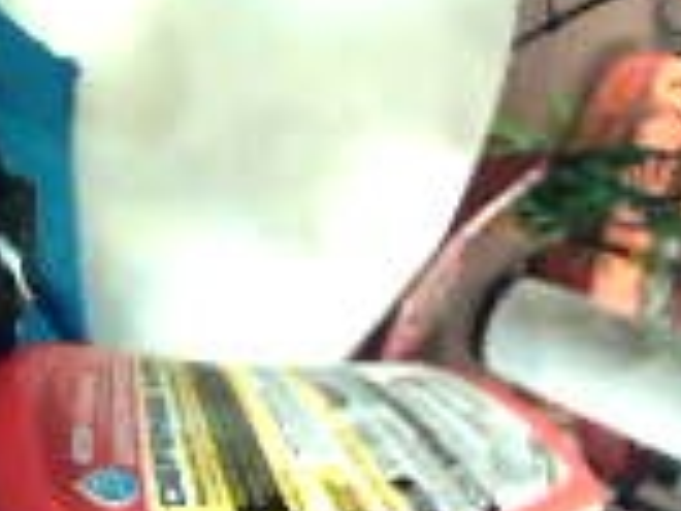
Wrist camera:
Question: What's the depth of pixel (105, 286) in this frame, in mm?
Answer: 267

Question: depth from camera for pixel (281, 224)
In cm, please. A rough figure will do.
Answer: 33

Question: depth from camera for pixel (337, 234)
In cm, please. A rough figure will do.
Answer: 36

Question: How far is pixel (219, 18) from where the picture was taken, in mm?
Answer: 251

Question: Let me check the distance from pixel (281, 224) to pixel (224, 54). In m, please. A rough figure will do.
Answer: 0.14

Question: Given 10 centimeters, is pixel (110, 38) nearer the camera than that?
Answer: no

